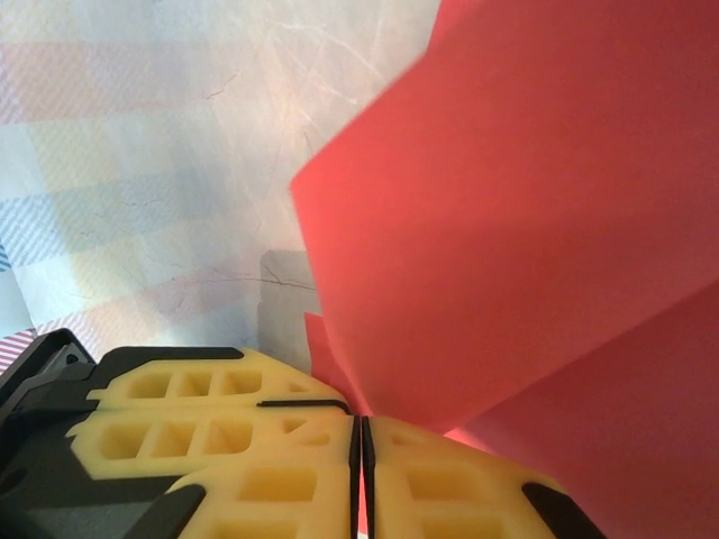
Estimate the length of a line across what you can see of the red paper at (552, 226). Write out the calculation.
Actual span ≈ 5.3 cm
Edges: (446, 36), (614, 336)
Apparent span = √((614 - 446)² + (336 - 36)²) = 344 px
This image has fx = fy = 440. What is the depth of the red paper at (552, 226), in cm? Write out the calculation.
Distance = focal length × actual span / apparent span = 440 × 5.3 / 344 = 6.8 cm
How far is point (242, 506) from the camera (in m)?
0.06
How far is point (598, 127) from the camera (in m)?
0.06
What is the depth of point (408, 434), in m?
0.08
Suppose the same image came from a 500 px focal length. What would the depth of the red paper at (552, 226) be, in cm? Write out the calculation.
Distance = focal length × actual span / apparent span = 500 × 5.3 / 344 = 7.7 cm
